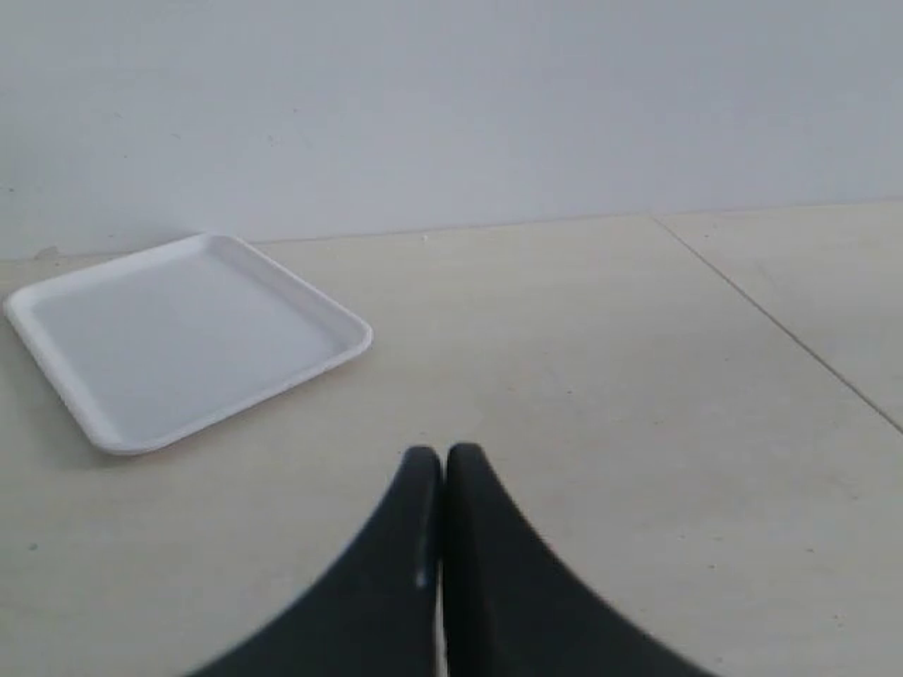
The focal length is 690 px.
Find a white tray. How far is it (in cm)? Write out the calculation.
Pixel: (158, 342)
Edge pixels: (54, 385), (293, 275)
Span in the image = √((293 - 54)² + (385 - 275)²) = 263 px
Physical span ≈ 19.6 cm
Depth = focal length × physical span / span in the image = 690 × 19.6 / 263 = 51.4 cm
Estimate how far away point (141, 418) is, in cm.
43.8
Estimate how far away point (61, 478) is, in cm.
39.6
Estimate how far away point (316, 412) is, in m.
0.450
